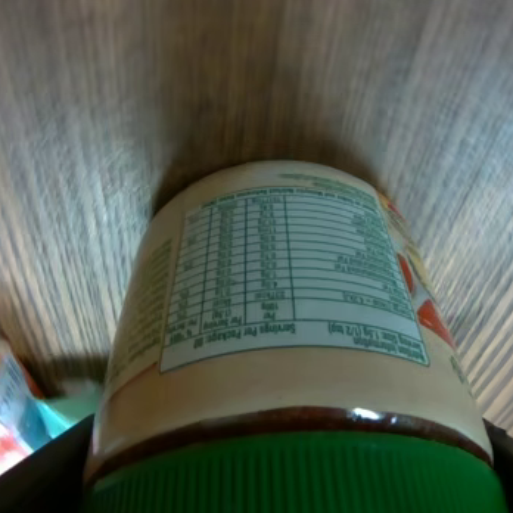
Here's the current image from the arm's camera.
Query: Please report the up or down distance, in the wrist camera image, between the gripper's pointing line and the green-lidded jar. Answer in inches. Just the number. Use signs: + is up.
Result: +1.2
